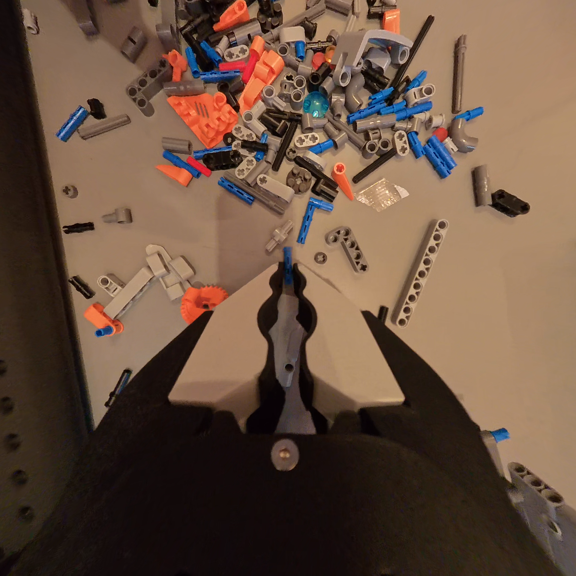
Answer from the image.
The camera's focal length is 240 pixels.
- So how far away from us is the grey plate located at (286, 346) in this picture? Use a full sentence.
- The camera sees the grey plate located at (286, 346) at a depth of 153 mm.
- Please determine how far apart the L-beam located at (347, 247) and the long grey beam located at (421, 274) are. Use a full sentence.
- The straight-line distance between the L-beam located at (347, 247) and the long grey beam located at (421, 274) is 51 mm.
- the depth at the spot at pixel (189, 434)? Use a full sentence.
- Seen from the camera, the spot at pixel (189, 434) lies at a depth of 56 mm.
- Let me check the distance from the grey plate located at (286, 346) to the spot at pixel (402, 313). Use a full sentence.
- A string stretched from the grey plate located at (286, 346) to the spot at pixel (402, 313) would measure 75 mm.
